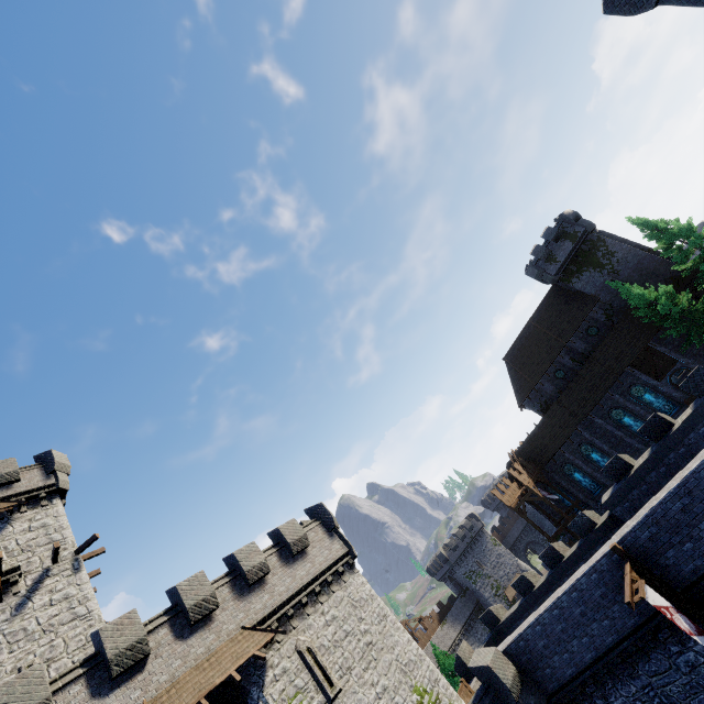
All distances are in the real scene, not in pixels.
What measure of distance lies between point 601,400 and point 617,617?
1026 inches

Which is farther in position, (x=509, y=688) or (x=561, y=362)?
(x=561, y=362)

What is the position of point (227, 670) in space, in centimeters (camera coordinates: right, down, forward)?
(-503, 1283, 1418)

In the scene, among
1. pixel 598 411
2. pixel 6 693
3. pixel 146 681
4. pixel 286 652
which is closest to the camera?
pixel 6 693

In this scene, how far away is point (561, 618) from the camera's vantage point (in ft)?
58.4

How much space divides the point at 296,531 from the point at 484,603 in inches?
2202

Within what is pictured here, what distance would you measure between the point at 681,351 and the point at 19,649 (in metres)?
51.7

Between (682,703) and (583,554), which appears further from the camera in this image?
(583,554)

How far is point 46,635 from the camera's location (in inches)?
693

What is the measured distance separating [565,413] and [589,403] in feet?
8.97

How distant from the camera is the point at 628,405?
116ft

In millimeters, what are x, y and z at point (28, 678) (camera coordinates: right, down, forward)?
(-11022, 11097, 11977)

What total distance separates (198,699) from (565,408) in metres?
40.6

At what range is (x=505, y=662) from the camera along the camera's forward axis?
18.5 m

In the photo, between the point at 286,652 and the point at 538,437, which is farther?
the point at 538,437

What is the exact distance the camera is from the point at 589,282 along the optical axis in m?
39.8

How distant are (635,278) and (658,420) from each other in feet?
85.4

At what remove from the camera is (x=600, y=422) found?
121 ft

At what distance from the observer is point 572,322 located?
4091 cm

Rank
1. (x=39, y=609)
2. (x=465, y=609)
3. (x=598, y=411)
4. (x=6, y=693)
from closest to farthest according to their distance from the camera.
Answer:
1. (x=6, y=693)
2. (x=39, y=609)
3. (x=598, y=411)
4. (x=465, y=609)

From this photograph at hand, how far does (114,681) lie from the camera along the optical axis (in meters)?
13.1

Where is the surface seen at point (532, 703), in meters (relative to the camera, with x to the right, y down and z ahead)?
(9.16, 17.78, 17.81)

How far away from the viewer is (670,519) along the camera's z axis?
49.5 ft
